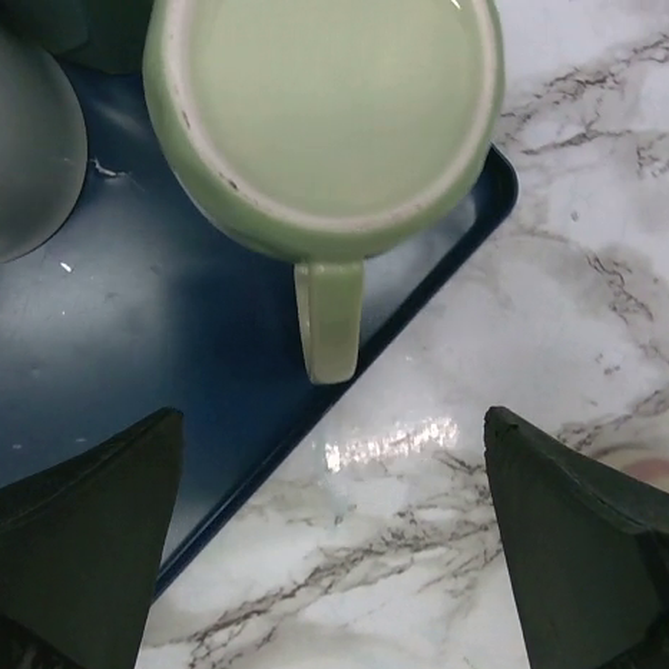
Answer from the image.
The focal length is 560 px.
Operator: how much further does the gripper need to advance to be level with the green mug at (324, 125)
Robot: About 1.3 in
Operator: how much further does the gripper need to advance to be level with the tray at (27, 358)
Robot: About 1.8 in
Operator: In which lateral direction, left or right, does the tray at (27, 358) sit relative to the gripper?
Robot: Left
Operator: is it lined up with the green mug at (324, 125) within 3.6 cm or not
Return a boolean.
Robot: False
